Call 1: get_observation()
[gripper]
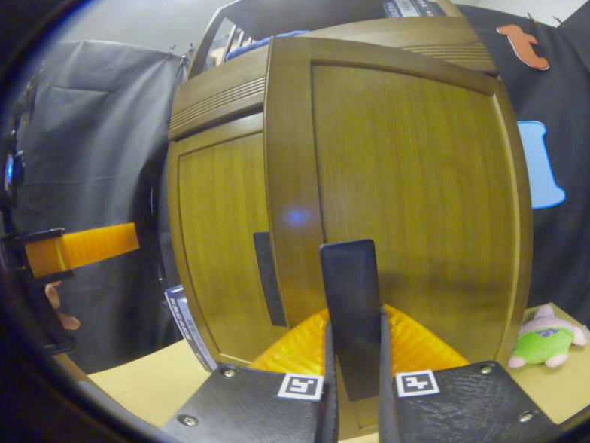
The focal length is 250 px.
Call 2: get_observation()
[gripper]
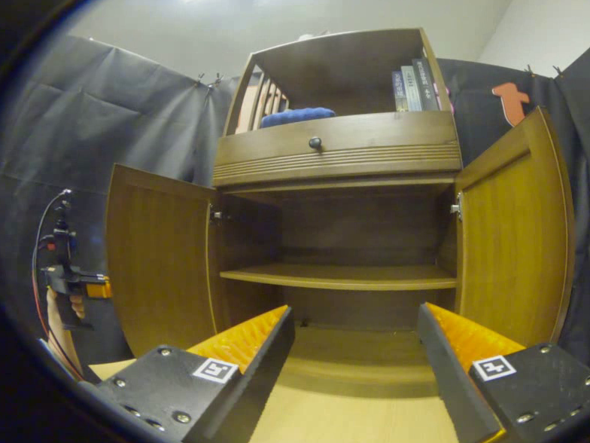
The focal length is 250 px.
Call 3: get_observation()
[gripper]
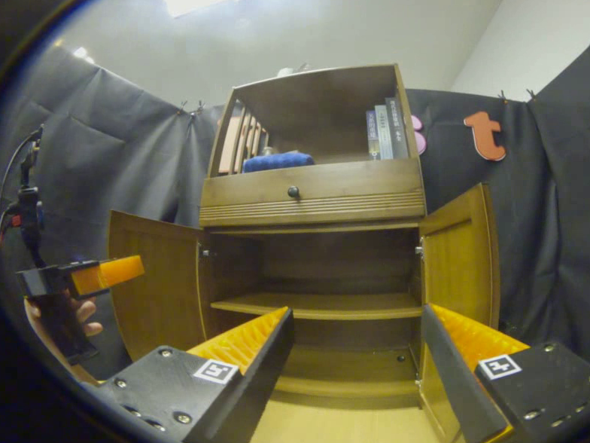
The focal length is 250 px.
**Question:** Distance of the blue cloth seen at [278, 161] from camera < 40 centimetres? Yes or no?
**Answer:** no

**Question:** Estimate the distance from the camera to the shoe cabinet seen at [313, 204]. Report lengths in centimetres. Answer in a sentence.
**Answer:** The depth is 52.8 centimetres.

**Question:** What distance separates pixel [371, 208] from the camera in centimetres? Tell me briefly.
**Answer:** 48.4 centimetres.

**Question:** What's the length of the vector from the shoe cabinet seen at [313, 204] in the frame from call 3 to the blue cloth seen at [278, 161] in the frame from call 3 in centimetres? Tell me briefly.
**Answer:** Roughly 17.7 centimetres in a straight line.

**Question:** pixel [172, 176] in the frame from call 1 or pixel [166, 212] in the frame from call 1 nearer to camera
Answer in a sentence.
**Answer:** That would be pixel [172, 176] in the frame from call 1.

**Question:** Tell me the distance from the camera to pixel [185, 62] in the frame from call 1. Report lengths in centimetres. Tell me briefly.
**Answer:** 84.4 centimetres.

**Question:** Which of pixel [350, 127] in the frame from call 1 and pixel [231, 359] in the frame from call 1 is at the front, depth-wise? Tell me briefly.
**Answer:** Closer: pixel [350, 127] in the frame from call 1

